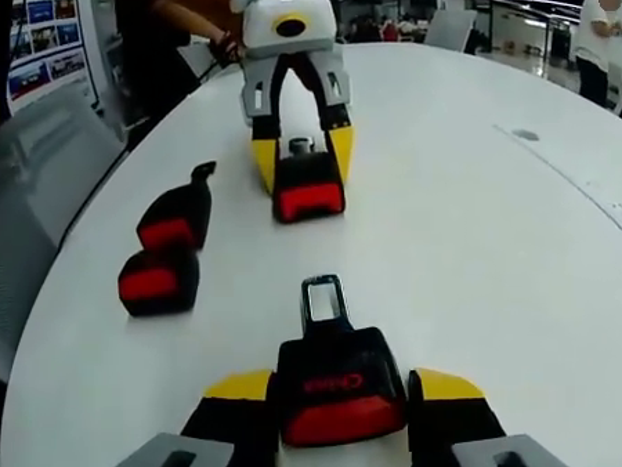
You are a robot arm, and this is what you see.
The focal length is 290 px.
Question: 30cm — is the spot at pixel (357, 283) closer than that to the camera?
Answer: Yes.

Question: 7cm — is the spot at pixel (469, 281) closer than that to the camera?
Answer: No.

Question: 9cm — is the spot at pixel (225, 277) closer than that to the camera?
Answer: No.

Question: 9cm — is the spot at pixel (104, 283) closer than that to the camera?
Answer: No.

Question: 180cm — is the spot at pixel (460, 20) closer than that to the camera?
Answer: Yes.

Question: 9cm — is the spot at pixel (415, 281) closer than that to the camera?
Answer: No.

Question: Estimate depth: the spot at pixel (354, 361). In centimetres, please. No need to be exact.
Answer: 10

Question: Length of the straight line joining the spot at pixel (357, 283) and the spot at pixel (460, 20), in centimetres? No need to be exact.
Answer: 162

